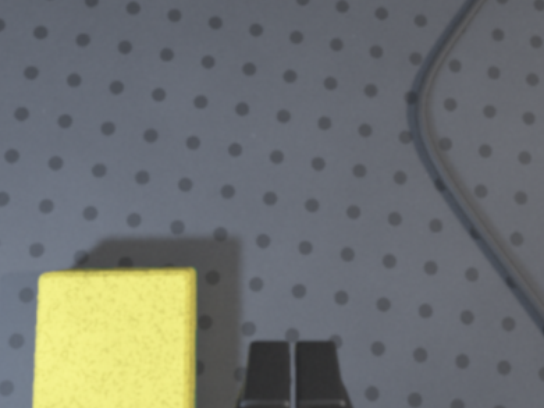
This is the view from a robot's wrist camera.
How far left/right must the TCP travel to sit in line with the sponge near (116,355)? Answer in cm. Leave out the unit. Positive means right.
-7.5

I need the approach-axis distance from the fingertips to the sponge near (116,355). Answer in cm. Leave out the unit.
9.2

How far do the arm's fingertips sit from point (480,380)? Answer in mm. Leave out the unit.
186

